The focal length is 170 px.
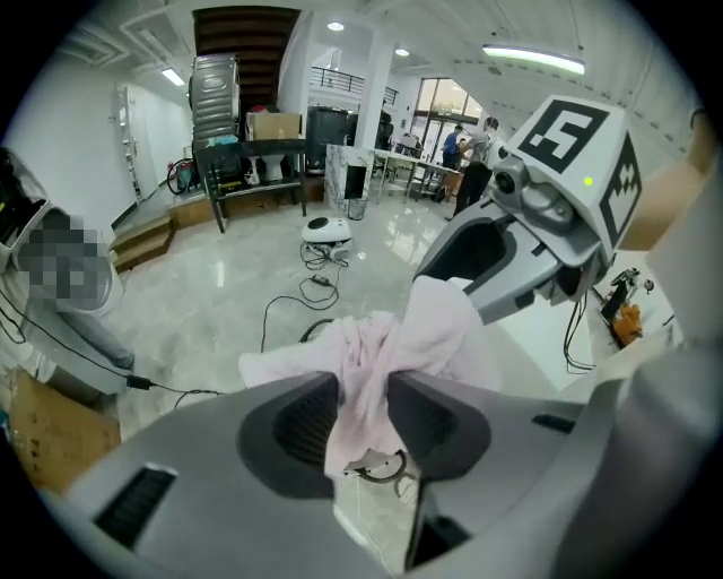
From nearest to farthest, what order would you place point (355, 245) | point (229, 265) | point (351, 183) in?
point (229, 265), point (355, 245), point (351, 183)

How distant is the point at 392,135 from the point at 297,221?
2.486 meters

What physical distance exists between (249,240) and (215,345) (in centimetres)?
110.5

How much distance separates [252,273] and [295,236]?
609 mm

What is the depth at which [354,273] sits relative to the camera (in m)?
1.349

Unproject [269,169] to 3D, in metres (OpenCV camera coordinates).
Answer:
(-1.304, -1.672, 1.919)

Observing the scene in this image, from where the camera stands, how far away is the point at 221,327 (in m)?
0.834

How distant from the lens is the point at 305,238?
1344 millimetres

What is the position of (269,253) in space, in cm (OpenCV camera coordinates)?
(-81.2, -30.3, 136.0)

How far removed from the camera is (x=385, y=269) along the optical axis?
1450 mm

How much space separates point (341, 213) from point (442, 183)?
2770mm

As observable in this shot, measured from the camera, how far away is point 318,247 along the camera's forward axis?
1.389 m

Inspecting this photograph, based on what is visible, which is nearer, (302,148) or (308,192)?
(302,148)

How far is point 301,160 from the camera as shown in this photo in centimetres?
146.2

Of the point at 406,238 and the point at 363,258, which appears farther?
the point at 406,238

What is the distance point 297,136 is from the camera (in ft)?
5.298

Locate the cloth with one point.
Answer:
[373,352]

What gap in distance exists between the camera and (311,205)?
7.368 ft
